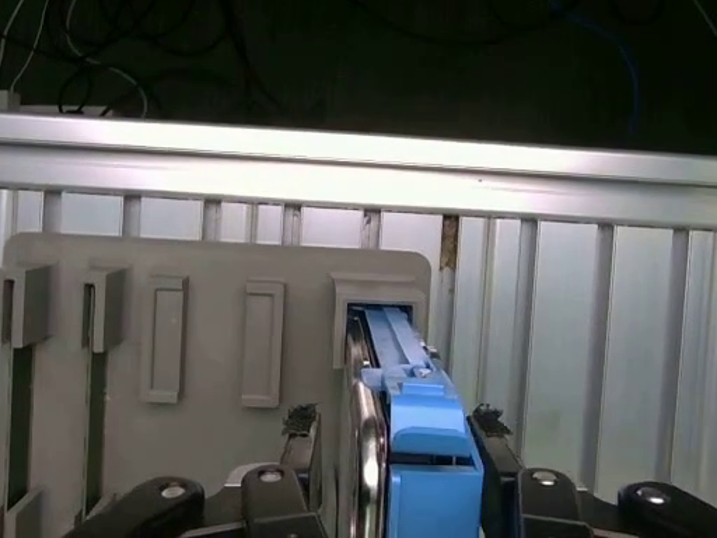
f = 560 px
Set the gripper width for the grey holder block at (265, 296): how wide is it in mm? Return JSON. Answer: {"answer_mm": 17}
Length of the grey holder block at (265, 296) (longest side) in mm? Return JSON. Answer: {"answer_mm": 59}
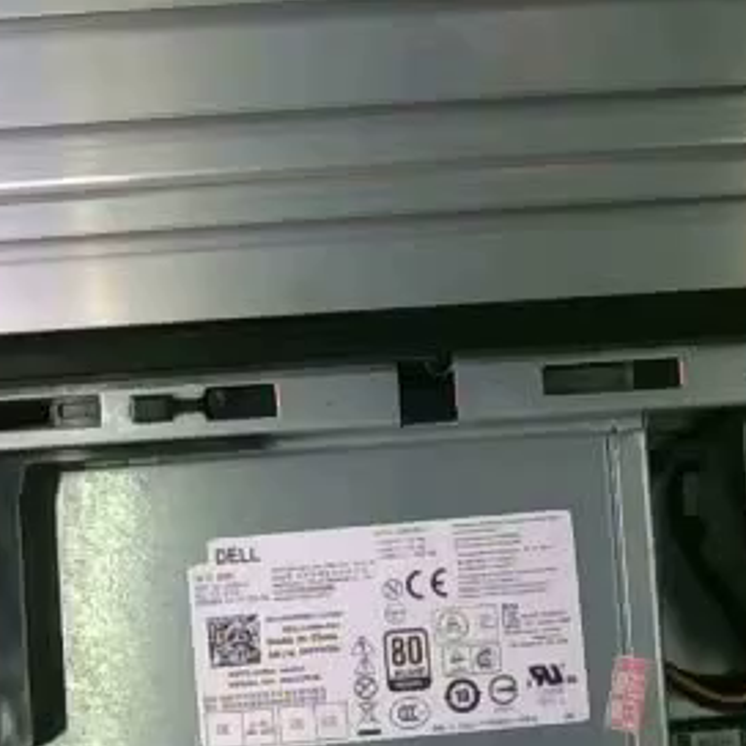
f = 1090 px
Set the gripper width for the white paper label at (420, 629): how wide is it in mm? Return JSON. Answer: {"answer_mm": 41}
Length of the white paper label at (420, 629) (longest side) in mm? Return JSON. Answer: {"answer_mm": 77}
